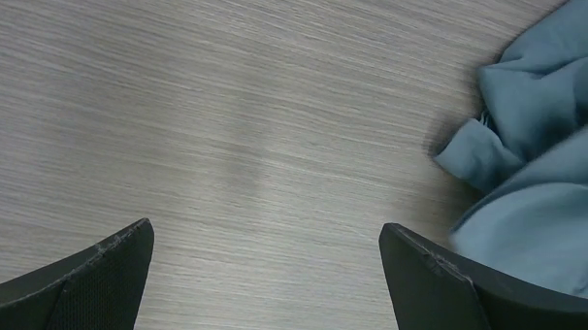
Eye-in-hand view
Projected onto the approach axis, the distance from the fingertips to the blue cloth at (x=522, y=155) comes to 0.164 meters.
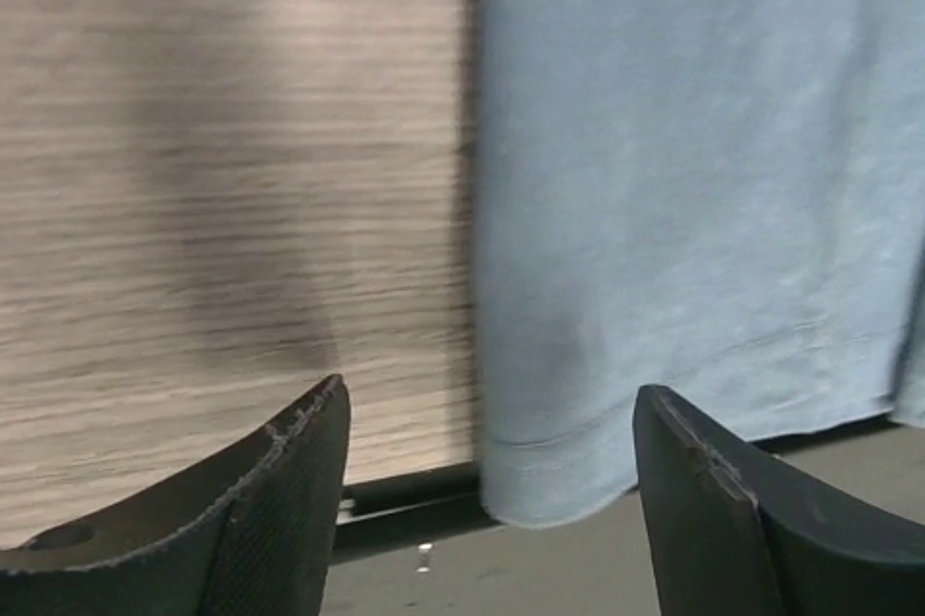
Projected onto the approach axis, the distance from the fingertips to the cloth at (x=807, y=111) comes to 0.062 meters.
